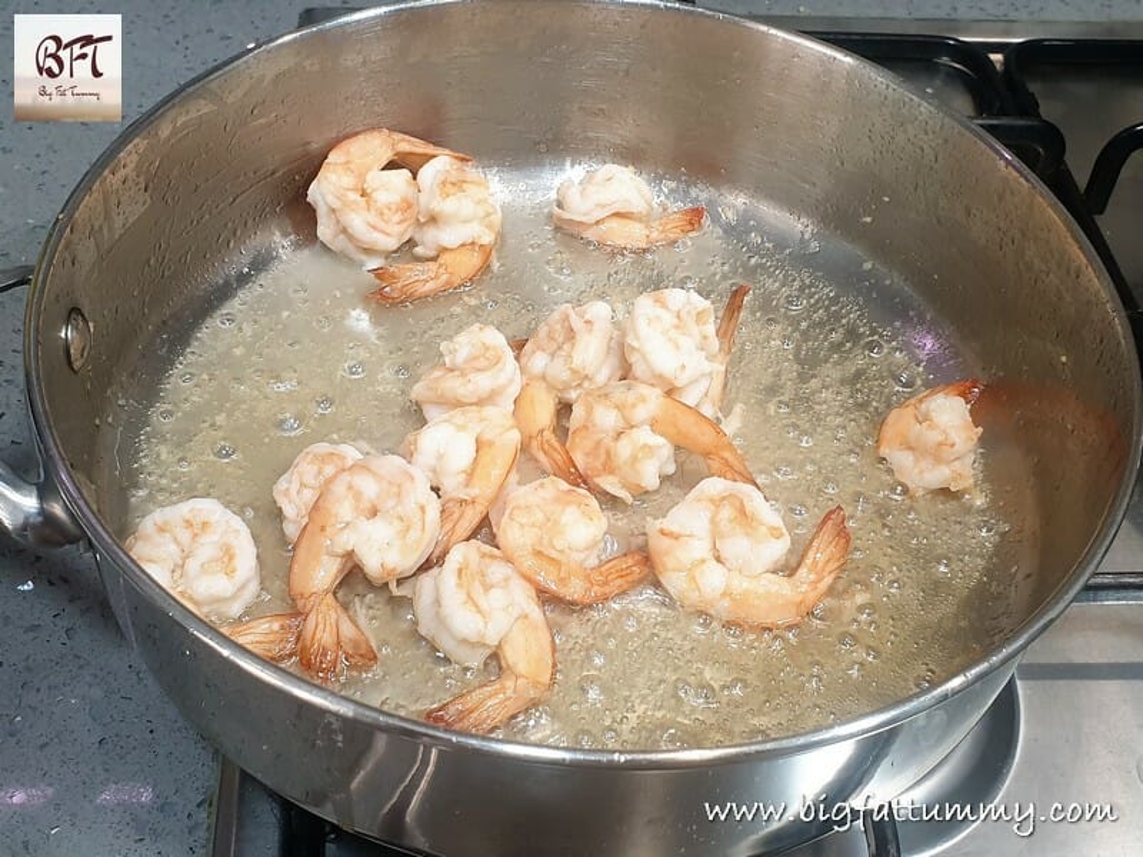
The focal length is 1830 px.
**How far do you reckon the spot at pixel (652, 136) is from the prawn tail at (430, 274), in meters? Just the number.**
0.097

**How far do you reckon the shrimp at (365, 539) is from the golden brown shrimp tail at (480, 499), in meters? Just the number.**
0.038

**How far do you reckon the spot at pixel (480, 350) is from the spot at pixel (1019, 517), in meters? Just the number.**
0.160

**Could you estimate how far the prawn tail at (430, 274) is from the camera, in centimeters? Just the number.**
56.2

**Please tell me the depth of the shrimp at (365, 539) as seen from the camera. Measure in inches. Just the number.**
18.2

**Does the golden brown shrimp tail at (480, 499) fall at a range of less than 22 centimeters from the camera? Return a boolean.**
False

